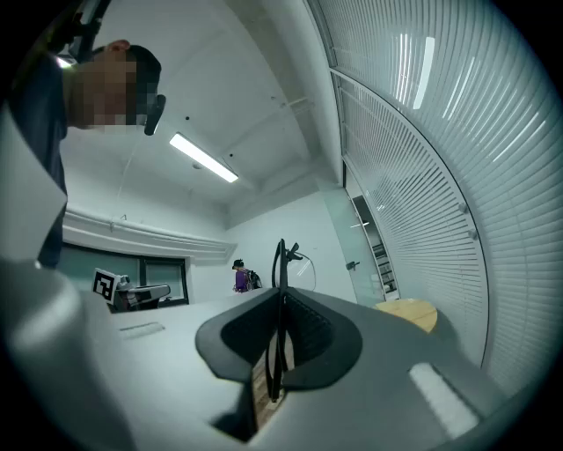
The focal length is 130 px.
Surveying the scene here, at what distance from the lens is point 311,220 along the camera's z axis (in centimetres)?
260.3

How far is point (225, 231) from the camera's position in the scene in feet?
11.538

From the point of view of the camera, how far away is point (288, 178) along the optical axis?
10.056 feet

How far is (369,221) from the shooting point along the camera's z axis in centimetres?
313.3

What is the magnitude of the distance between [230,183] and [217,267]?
2.086 metres

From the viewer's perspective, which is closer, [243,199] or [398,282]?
[398,282]

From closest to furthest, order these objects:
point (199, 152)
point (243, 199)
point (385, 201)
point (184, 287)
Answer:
1. point (385, 201)
2. point (199, 152)
3. point (184, 287)
4. point (243, 199)

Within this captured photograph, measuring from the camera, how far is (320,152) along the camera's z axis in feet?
9.305

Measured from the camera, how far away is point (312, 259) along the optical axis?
2.427 metres

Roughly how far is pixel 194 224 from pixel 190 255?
0.726m

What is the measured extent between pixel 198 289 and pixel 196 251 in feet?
2.710

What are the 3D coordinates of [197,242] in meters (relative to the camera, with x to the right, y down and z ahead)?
(-1.725, 0.395, 2.390)

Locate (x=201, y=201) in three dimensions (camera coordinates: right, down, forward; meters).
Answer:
(-2.068, -0.548, 3.010)

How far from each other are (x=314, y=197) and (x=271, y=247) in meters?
1.404

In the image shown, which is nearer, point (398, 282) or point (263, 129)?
point (398, 282)

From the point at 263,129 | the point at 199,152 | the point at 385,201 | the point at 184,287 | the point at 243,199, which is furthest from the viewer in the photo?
the point at 243,199

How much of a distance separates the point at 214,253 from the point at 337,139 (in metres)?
3.380

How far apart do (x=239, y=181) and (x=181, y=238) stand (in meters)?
1.658

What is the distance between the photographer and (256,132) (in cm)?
204.2

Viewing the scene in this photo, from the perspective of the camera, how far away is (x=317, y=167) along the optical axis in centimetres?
281.9

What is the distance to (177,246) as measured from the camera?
2.174 m

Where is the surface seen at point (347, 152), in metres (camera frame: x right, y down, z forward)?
(0.798, -0.878, 1.456)
